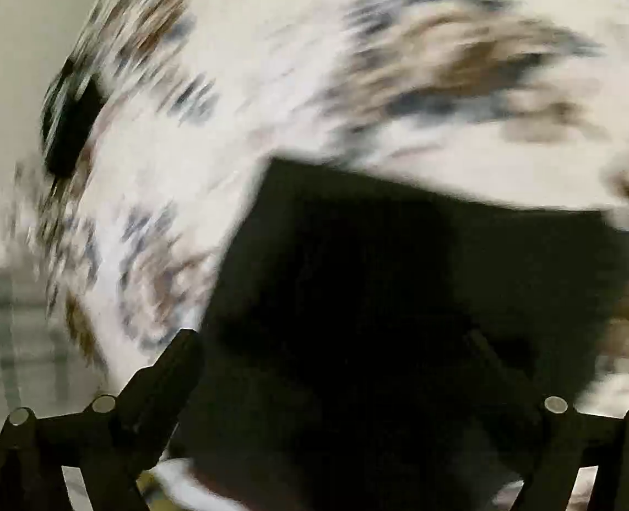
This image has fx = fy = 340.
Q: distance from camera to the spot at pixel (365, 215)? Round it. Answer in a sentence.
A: In this image, the depth of the spot at pixel (365, 215) is roughly 25 centimeters.
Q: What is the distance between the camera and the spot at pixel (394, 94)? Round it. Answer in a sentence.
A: From the lens, the spot at pixel (394, 94) is about 24 centimeters away.
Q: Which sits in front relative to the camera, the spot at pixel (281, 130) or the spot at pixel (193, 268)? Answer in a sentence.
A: Looking at the spot at pixel (281, 130) and the spot at pixel (193, 268), the camera sits closer to the spot at pixel (281, 130).
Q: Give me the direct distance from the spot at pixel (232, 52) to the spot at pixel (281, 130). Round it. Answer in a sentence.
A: A straight line from the spot at pixel (232, 52) to the spot at pixel (281, 130) would be 14 centimeters long.
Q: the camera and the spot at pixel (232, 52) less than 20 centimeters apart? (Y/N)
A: N.
